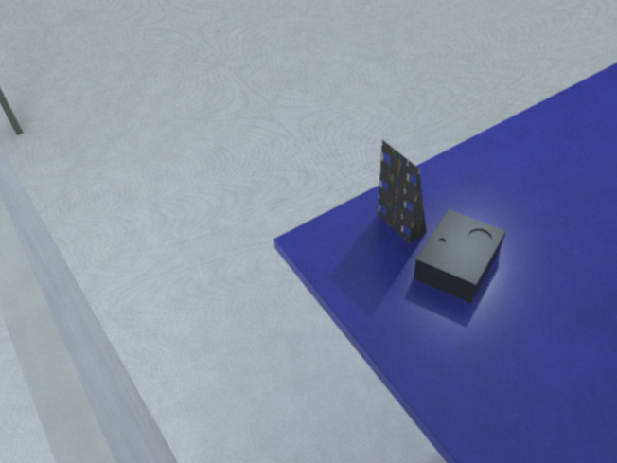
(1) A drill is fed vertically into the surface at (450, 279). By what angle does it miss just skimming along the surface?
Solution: 1 deg.
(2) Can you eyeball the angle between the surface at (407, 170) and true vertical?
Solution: 0 deg.
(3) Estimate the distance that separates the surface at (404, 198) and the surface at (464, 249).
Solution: 4.5 inches.
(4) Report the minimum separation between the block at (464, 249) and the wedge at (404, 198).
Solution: 0.8 inches.
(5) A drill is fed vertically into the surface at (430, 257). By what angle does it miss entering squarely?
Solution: 0 deg.
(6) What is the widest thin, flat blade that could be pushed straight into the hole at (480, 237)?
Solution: 1.4 inches.
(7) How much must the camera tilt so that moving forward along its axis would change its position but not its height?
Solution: 49 deg.
